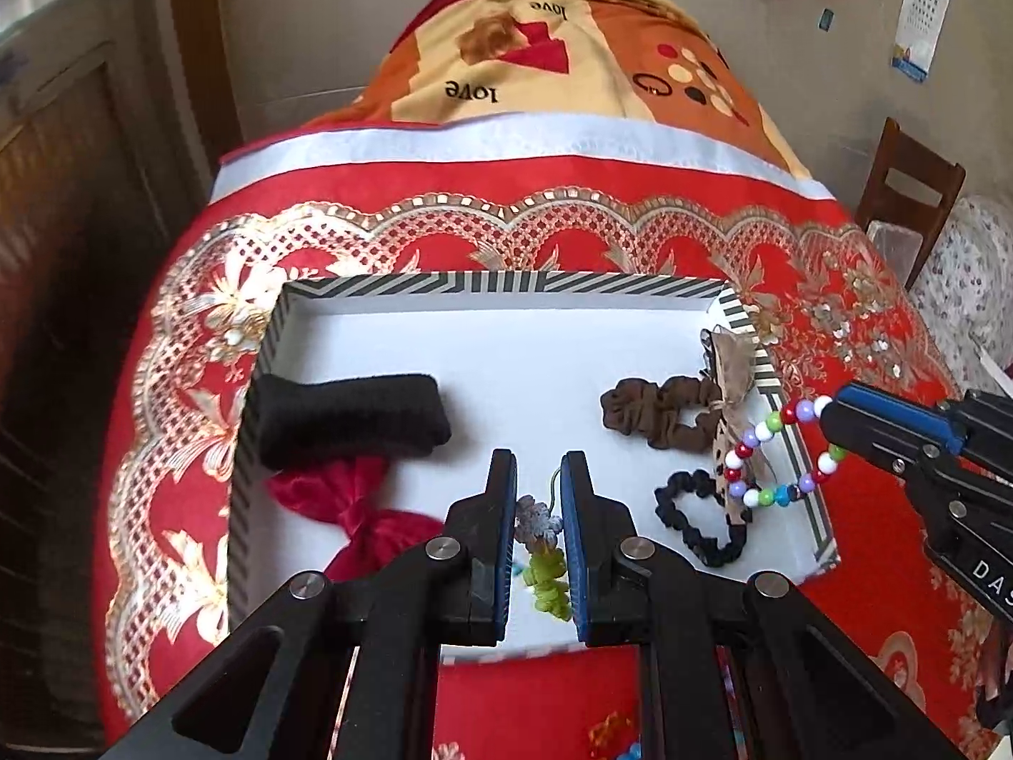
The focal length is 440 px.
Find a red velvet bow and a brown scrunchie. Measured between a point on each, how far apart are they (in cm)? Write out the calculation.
Red velvet bow: at (336, 491), depth: about 20.3 cm
Brown scrunchie: at (641, 407), depth: about 25.2 cm
Difference across the image: about 16.9 cm
Depth difference = 25.2 - 20.3 = 4.9 cm
Total distance = sqrt(difference across the image^2 + depth difference^2) = sqrt(16.9^2 + 4.9^2) = 17.6 cm
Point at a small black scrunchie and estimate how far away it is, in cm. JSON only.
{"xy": [681, 481], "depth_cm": 24.3}
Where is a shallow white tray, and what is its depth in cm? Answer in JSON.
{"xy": [523, 353], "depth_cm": 29.3}
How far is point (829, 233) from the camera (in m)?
0.436
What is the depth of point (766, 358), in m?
0.276
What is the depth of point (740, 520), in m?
0.224
